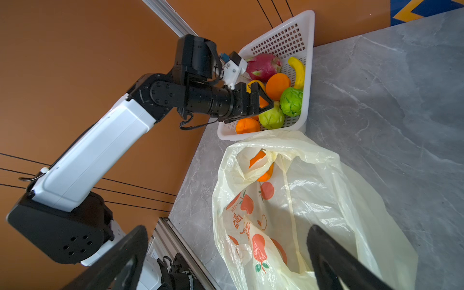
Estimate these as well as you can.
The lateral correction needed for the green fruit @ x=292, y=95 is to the right.
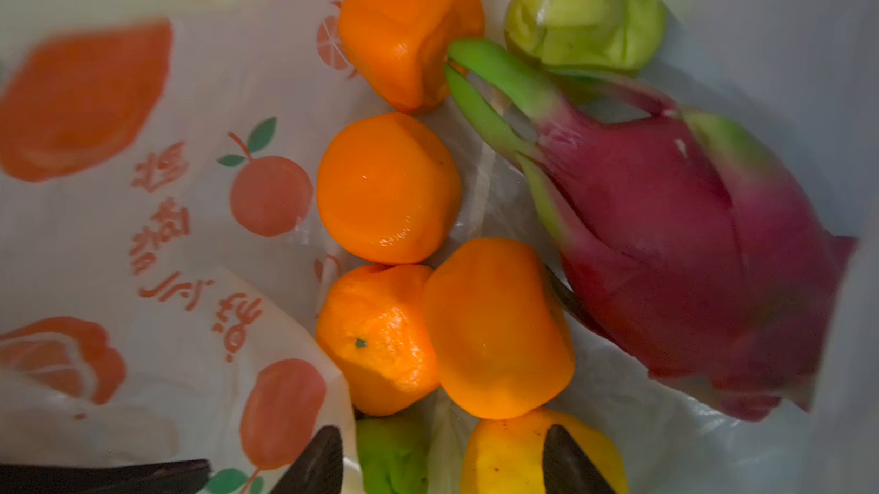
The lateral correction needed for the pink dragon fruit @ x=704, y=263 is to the right.
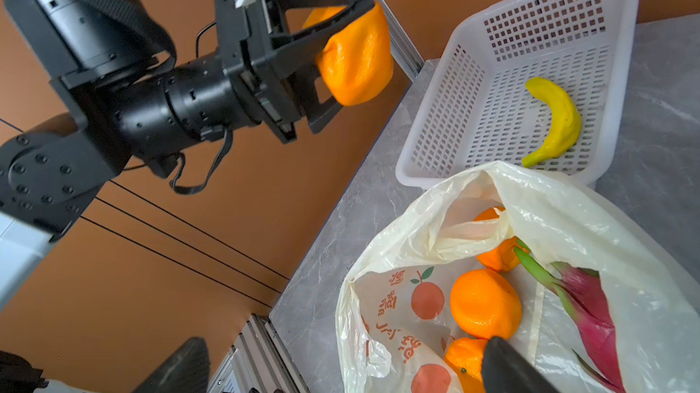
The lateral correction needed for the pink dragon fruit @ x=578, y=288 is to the right.
